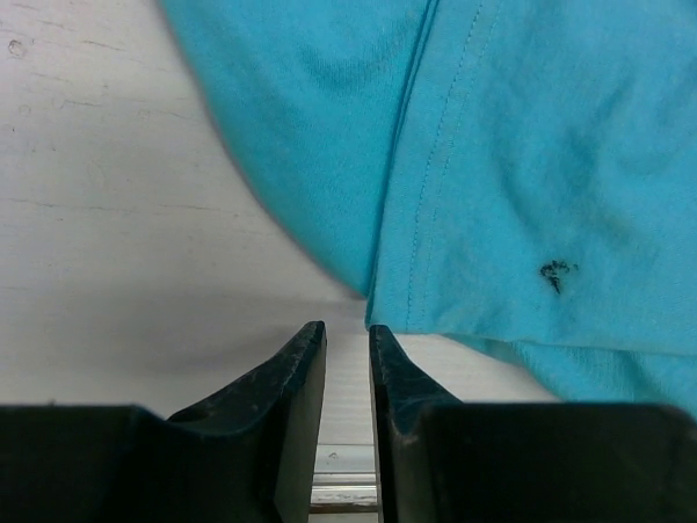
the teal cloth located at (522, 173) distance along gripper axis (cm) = 4.2
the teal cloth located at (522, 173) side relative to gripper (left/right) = right
